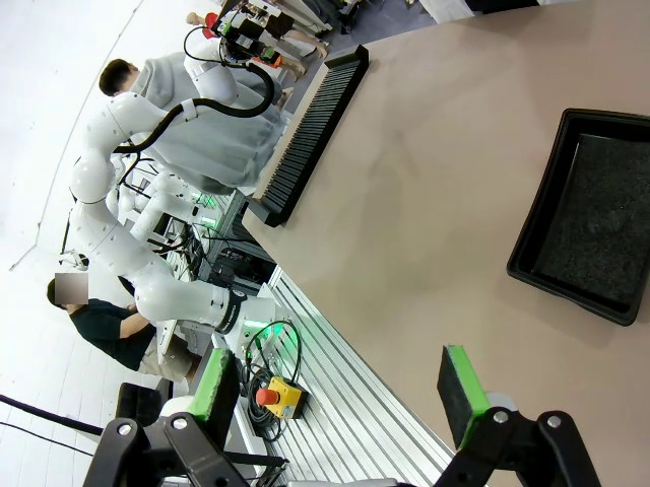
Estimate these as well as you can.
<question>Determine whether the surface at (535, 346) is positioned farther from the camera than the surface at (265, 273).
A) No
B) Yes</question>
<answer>A</answer>
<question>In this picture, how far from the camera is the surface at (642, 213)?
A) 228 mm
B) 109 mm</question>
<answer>A</answer>
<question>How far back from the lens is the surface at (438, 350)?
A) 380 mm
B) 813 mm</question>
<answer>A</answer>
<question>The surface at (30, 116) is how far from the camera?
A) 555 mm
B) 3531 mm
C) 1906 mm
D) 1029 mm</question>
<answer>B</answer>
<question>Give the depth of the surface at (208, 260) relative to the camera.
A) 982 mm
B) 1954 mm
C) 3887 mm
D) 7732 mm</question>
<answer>B</answer>
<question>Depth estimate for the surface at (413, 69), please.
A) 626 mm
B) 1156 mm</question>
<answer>A</answer>
